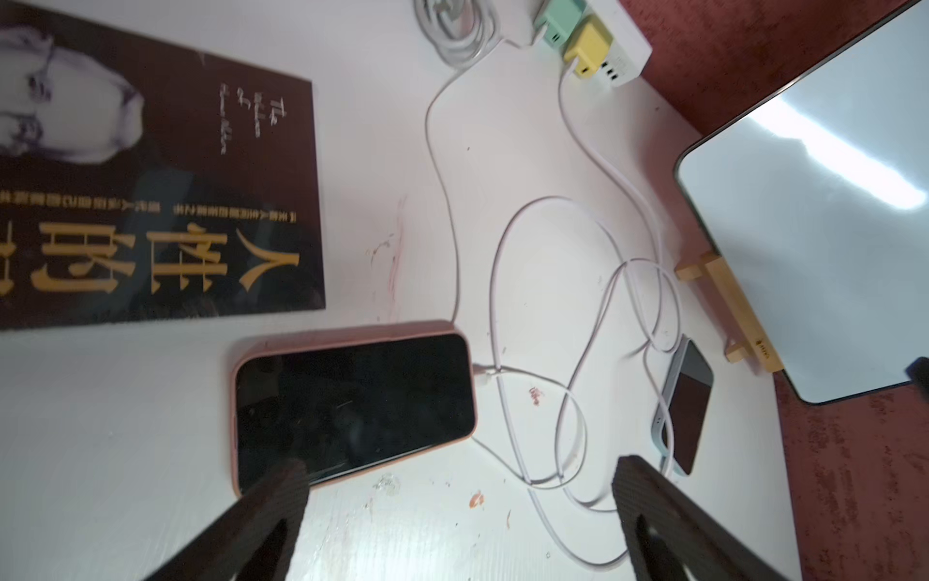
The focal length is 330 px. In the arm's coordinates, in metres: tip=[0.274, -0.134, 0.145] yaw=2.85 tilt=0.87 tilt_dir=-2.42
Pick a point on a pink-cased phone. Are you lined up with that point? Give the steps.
Pink-cased phone: pixel (352, 403)
Going straight down, the gripper lands at: (350, 420)
Offset right in the image ≈ 0.000 m
Offset up in the image ≈ 0.009 m
Image right, in the arm's axes = (cos(yaw), sin(yaw)) = (cos(2.85), sin(2.85)) = (-0.958, 0.287)
Image up, in the arm's axes = (-sin(yaw), cos(yaw)) = (-0.287, -0.958)
Move = offset right × image right + offset up × image up = 0.000 × (-0.958, 0.287) + 0.009 × (-0.287, -0.958) = (-0.003, -0.009) m
Target = tip + move = (0.274, -0.134) + (-0.003, -0.009) = (0.271, -0.143) m
Distance to move = √((-0.003)² + (-0.009)²) = 0.009 m
Lined up (within 0.02 m)? 0.009 < 0.02, so yes
